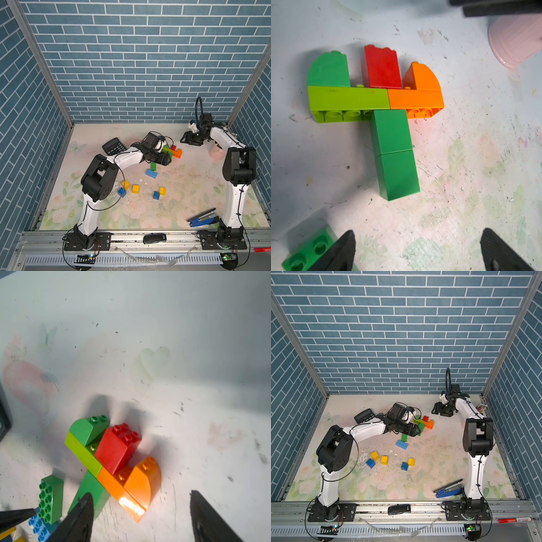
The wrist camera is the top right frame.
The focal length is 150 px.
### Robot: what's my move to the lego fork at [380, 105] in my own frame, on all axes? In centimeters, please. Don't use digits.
left: three centimetres, up: six centimetres and forward: eight centimetres

